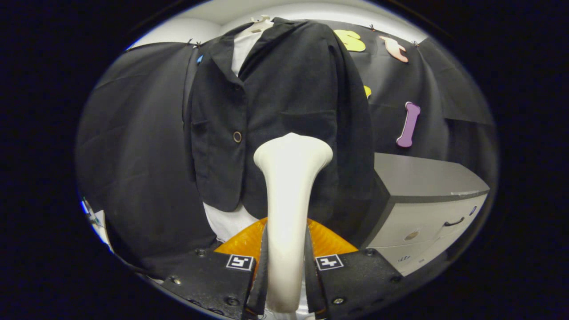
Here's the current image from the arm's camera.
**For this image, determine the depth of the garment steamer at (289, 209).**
roughly 0.119 m

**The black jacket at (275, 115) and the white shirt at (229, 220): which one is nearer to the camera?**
the black jacket

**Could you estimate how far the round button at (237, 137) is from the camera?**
roughly 0.265 m

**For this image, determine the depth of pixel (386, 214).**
roughly 0.195 m

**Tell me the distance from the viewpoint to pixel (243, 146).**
roughly 0.263 m

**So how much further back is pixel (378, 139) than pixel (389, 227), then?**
roughly 0.447 m

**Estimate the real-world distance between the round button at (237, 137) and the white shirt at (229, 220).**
roughly 0.234 m

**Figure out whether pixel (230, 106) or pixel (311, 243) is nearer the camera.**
pixel (311, 243)

